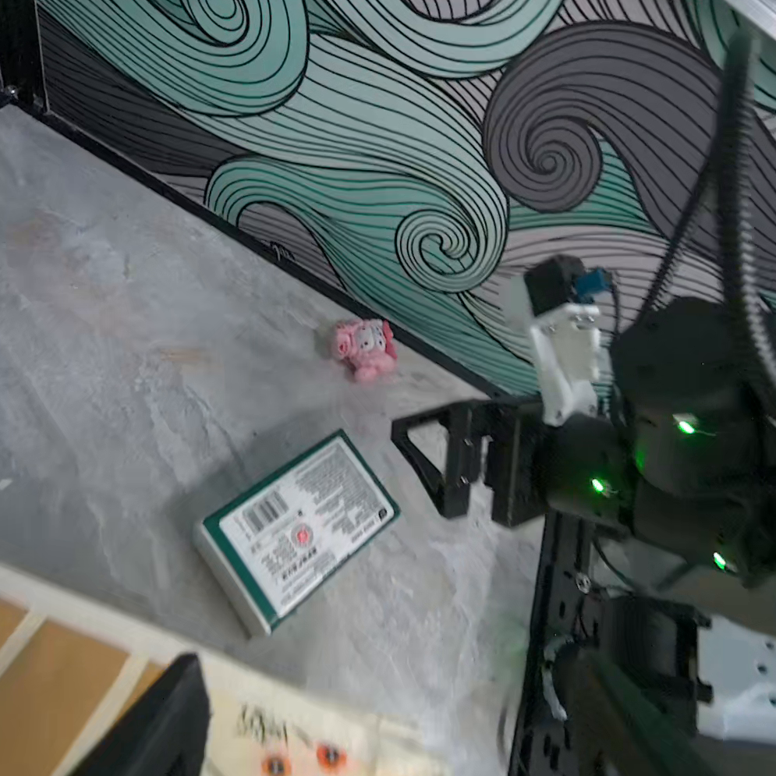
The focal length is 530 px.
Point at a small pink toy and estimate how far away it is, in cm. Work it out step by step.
Location: (364, 336)
Endpoints: (364, 320), (364, 382)
Size in pixels = 382 − 320 = 62 px
Actual size ≈ 6.2 cm
Depth = focal length × actual size ÷ size in pixels = 530 × 6.2 ÷ 62 = 53.0 cm
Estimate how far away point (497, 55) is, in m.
0.452
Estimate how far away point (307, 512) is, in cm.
42.0
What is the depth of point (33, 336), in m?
0.454
